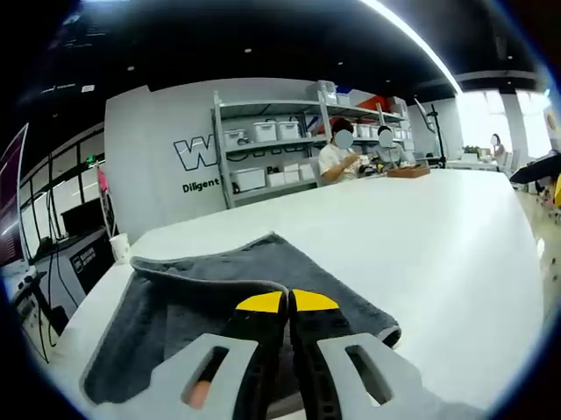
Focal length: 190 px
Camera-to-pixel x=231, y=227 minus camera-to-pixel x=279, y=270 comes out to 0.342 m.
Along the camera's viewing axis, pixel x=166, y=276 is 0.205 m out.
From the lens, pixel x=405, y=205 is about 0.523 m away.
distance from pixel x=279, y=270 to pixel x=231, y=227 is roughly 0.386 m
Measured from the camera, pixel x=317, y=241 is 0.401 m away.
